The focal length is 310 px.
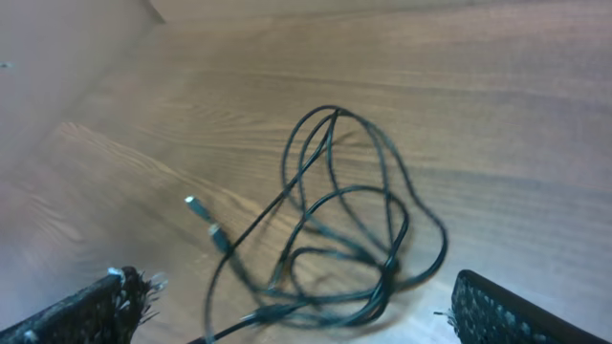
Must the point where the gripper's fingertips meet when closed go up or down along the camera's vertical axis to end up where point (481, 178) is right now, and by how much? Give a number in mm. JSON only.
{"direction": "up", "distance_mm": 27}

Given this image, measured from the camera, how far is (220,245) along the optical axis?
363mm

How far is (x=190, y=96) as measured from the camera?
1.955 ft

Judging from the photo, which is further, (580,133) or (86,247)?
(86,247)

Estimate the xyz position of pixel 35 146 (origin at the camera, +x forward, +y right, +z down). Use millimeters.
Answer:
(770, -670, -60)

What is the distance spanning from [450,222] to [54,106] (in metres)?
0.94

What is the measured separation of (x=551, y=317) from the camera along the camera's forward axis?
2.56 inches

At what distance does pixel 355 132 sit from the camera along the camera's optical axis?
0.39m

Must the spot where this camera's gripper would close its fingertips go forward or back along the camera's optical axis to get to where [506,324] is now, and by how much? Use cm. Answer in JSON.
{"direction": "back", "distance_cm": 2.3}

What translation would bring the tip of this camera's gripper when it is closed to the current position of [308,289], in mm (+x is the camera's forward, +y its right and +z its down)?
(205, 5, 80)

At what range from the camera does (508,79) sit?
339 millimetres

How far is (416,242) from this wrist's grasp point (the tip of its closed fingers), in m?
0.22

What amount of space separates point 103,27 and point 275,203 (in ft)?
2.64

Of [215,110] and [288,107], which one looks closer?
[288,107]

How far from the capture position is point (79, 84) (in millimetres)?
817

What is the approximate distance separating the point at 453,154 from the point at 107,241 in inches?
19.01

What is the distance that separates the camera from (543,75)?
325mm

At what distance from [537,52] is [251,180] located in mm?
367

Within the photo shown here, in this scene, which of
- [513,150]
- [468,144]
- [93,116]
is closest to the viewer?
[513,150]

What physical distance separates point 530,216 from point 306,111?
28.9 centimetres

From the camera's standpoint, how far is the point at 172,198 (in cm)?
45.2

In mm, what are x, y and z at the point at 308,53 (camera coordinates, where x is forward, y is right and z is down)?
(519, 9, -197)

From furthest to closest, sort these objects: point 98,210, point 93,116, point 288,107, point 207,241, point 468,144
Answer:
1. point 93,116
2. point 98,210
3. point 288,107
4. point 207,241
5. point 468,144

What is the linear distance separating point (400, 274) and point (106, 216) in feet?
1.50

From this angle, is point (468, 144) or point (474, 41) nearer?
point (468, 144)

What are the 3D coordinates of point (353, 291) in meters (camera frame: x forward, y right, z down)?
(0.282, 0.046, 0.111)

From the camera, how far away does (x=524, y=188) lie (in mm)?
272
